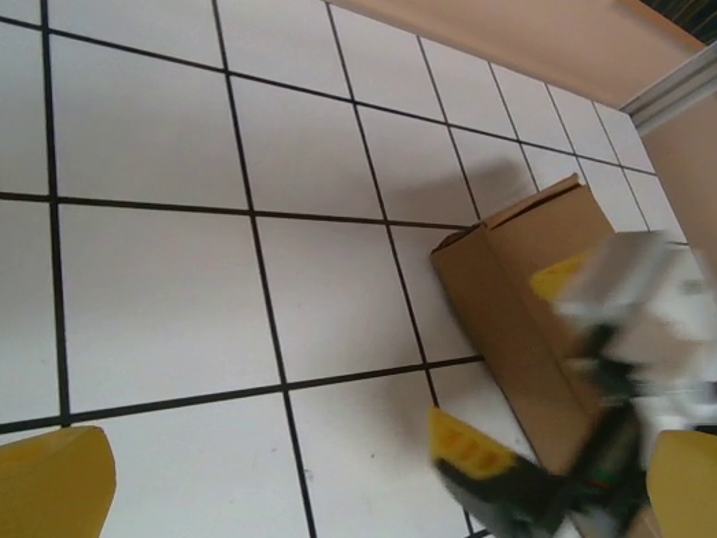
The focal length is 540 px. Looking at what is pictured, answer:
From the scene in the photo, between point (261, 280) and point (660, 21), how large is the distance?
1.906 feet

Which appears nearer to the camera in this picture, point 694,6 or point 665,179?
point 694,6

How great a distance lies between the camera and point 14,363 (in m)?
0.218

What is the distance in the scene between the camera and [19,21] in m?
0.277

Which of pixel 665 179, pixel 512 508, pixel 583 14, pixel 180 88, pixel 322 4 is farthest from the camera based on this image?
pixel 665 179

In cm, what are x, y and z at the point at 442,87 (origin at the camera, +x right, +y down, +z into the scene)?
(7.5, -16.3, 48.0)

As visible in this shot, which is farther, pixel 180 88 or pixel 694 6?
pixel 694 6

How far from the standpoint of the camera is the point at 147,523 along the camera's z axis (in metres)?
0.222

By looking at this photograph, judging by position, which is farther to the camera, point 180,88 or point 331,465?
point 180,88

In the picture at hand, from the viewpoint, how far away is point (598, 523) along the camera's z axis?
0.699 feet

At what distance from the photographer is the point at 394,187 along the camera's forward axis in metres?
0.390

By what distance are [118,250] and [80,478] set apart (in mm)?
191

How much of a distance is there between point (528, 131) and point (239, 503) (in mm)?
444

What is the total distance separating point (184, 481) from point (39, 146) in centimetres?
16.9

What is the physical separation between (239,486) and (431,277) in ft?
0.616

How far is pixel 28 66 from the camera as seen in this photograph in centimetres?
26.9

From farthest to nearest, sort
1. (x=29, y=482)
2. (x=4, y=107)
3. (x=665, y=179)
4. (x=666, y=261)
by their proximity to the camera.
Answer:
1. (x=665, y=179)
2. (x=4, y=107)
3. (x=666, y=261)
4. (x=29, y=482)

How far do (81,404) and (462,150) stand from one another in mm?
346

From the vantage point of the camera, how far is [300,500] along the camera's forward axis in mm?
262

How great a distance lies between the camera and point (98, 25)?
0.302 meters

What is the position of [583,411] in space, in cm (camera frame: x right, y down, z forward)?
(13.6, 8.5, 32.4)

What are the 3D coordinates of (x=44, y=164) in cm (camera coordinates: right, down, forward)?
(-14.7, -4.9, 25.5)

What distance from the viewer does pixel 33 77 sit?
0.882ft
